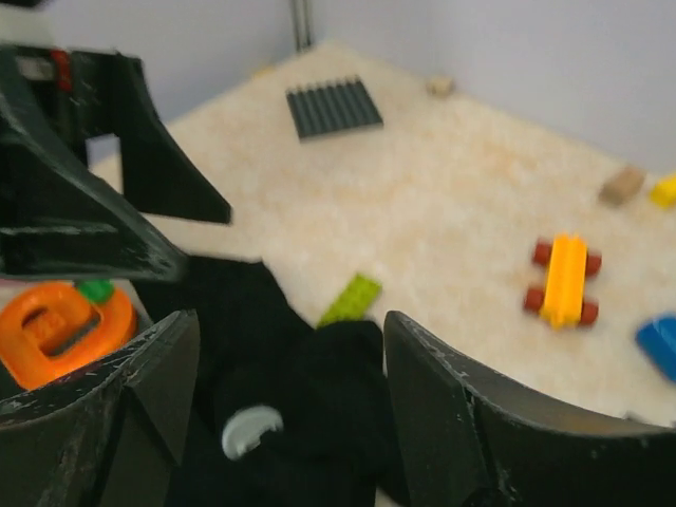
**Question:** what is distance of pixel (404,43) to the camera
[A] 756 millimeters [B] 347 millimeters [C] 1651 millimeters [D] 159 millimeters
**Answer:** [A]

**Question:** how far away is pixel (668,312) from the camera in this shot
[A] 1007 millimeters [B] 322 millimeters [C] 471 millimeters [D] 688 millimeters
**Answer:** [C]

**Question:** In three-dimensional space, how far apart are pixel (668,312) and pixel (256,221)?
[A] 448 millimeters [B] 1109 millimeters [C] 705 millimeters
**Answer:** [A]

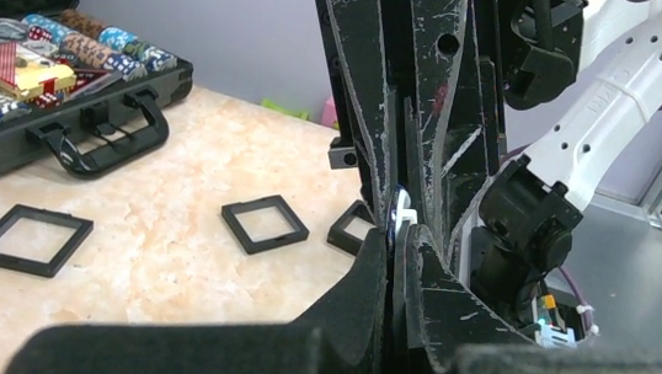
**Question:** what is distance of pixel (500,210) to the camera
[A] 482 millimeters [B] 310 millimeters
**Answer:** [A]

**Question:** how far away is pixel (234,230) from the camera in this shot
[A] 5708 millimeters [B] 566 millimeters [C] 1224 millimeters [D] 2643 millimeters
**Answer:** [B]

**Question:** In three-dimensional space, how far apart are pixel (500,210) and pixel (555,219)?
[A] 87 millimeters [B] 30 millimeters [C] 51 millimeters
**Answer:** [C]

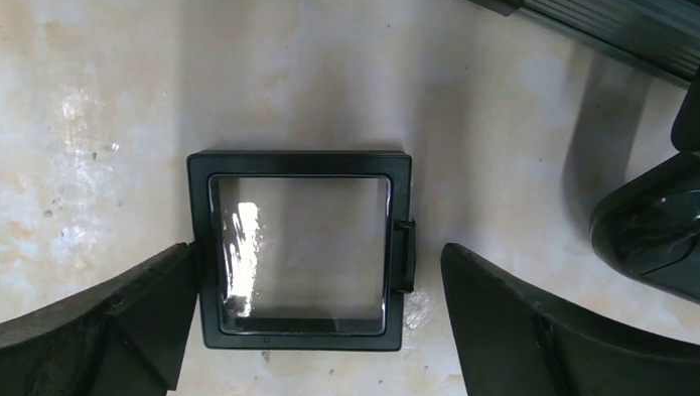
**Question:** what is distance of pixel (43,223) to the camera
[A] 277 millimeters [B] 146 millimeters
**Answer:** [B]

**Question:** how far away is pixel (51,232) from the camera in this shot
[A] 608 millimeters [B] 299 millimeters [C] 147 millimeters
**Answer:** [C]

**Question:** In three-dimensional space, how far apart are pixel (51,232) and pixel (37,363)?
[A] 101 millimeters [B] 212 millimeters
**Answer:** [A]

